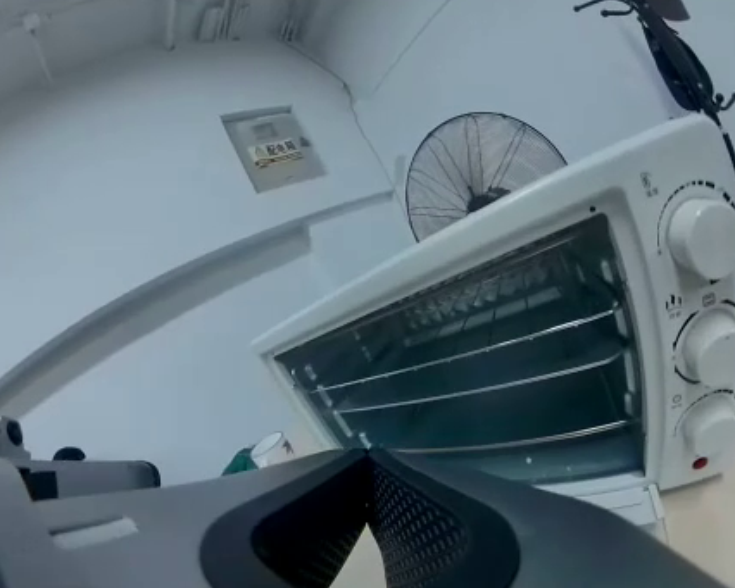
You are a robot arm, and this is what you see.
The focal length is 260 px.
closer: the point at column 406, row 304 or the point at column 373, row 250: The point at column 406, row 304
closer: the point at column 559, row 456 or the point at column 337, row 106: The point at column 559, row 456
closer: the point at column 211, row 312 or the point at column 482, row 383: The point at column 482, row 383
